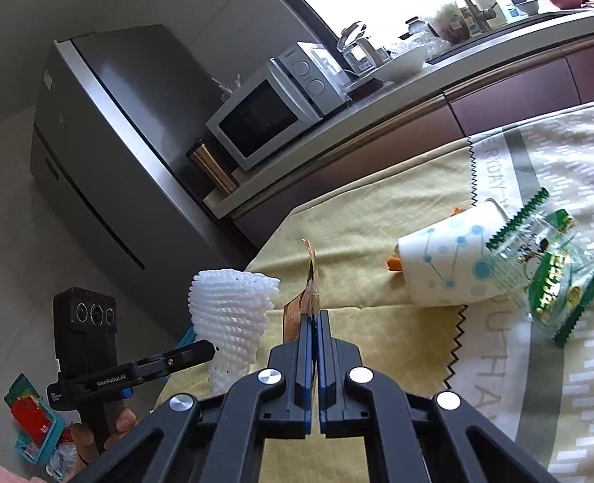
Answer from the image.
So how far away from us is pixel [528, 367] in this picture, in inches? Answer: 4.0
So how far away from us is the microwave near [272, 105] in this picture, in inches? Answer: 31.3
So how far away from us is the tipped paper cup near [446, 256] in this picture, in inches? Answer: 6.0
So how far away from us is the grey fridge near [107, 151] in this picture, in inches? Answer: 29.8
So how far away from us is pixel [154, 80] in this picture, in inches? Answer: 34.4
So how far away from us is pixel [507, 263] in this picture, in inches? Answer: 4.3
